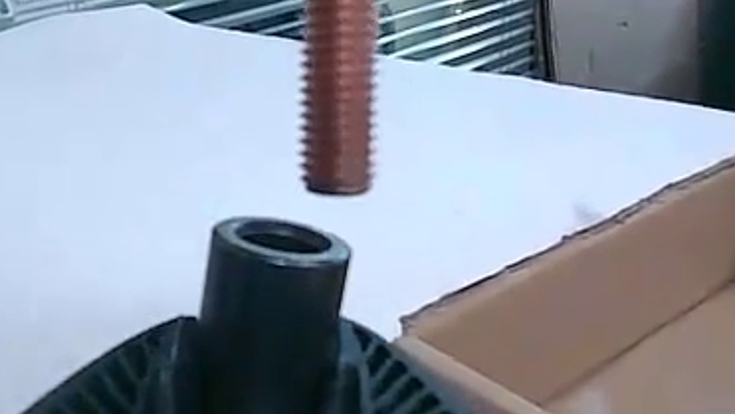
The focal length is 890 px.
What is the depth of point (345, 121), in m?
0.103
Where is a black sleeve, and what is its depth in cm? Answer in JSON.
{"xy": [264, 355], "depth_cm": 11.2}
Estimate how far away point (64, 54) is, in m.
0.567
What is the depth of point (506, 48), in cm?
117.4
